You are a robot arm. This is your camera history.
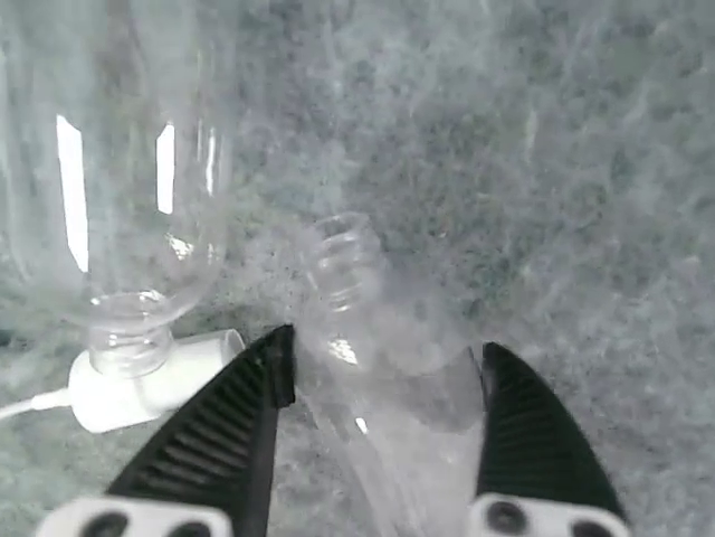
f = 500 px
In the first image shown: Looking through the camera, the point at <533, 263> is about 13 centimetres away.
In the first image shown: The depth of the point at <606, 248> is 13 centimetres.
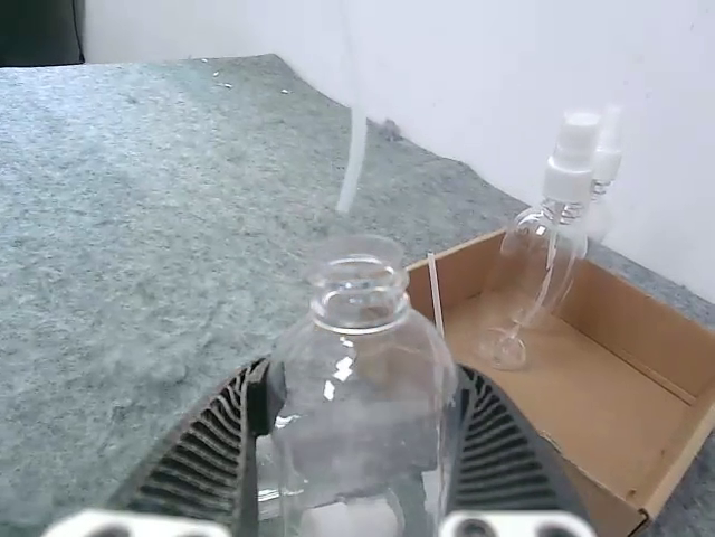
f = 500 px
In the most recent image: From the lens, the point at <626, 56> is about 41 centimetres away.
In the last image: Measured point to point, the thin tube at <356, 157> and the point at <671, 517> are 39 centimetres apart.
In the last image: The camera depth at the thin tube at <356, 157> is 52 centimetres.
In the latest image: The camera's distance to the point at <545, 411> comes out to 28 centimetres.
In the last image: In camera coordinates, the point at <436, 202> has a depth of 47 centimetres.
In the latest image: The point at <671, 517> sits 25 centimetres from the camera.
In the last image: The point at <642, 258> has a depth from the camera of 45 centimetres.
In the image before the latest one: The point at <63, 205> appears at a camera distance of 13 centimetres.
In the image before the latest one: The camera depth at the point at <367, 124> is 12 centimetres.
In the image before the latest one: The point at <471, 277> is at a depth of 13 centimetres.
